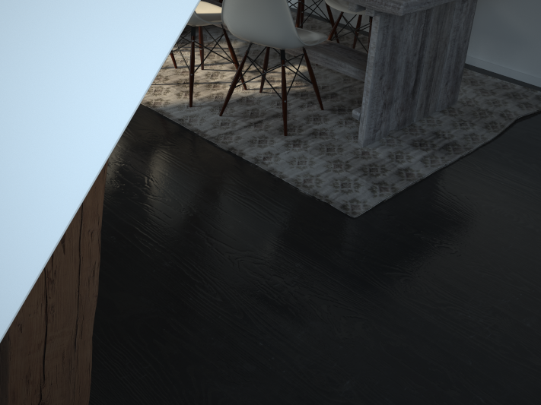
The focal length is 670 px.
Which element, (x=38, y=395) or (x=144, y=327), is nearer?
(x=38, y=395)

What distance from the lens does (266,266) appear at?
2.41 m

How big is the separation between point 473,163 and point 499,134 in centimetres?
39

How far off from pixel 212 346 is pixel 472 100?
94.0 inches

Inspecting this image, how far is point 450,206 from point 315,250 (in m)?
0.68

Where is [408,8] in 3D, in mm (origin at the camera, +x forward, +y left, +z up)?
(2635, -544, 766)

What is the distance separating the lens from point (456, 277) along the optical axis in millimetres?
2410

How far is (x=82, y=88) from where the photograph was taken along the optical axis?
28 centimetres

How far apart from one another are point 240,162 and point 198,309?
1.00m

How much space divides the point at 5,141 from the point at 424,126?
11.0 feet

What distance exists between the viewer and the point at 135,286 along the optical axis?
2284 millimetres

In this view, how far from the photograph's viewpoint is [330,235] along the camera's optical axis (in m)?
2.59

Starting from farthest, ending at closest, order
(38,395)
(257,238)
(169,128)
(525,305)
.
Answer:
1. (169,128)
2. (257,238)
3. (525,305)
4. (38,395)

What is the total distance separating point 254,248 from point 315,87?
1.28m

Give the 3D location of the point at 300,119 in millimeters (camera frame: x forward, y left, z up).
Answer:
(3458, -157, 427)

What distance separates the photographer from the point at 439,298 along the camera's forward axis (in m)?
2.31

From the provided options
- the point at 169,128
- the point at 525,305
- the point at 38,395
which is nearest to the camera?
the point at 38,395

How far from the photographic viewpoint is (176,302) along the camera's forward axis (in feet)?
7.31

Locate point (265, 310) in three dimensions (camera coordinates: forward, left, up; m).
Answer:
(2.21, 0.02, -0.35)

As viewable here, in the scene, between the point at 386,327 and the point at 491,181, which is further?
the point at 491,181

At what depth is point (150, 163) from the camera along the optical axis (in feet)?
9.86

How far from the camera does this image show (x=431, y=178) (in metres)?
3.02

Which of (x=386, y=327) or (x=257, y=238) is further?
(x=257, y=238)
